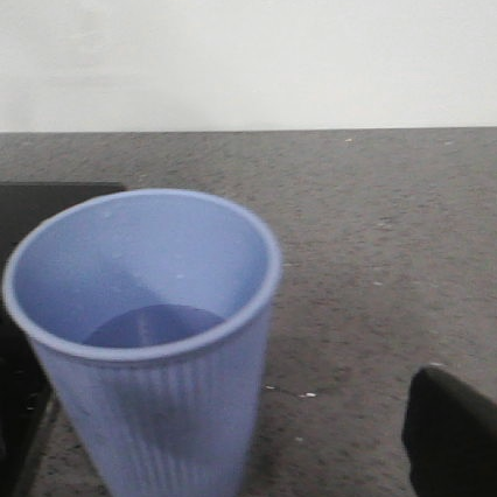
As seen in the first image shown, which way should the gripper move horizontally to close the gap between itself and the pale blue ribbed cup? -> left
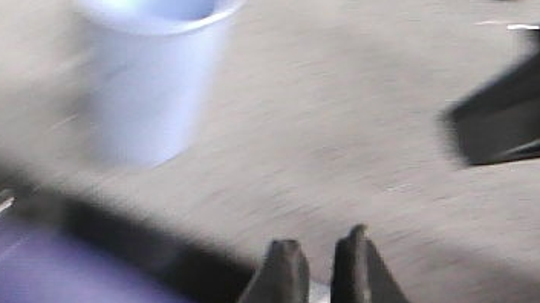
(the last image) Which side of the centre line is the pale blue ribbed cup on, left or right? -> left
